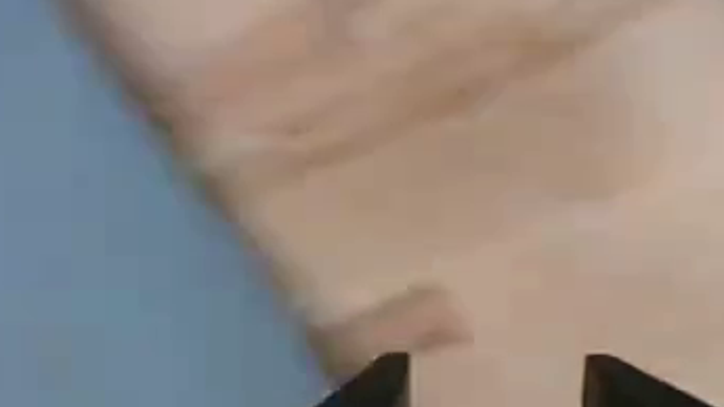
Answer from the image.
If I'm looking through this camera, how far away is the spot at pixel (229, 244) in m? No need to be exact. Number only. 0.14
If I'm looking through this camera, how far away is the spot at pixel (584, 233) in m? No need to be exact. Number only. 0.12
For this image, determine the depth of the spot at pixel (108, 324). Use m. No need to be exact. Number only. 0.15
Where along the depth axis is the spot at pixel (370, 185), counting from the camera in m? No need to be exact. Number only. 0.13
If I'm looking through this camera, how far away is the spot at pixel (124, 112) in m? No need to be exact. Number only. 0.14
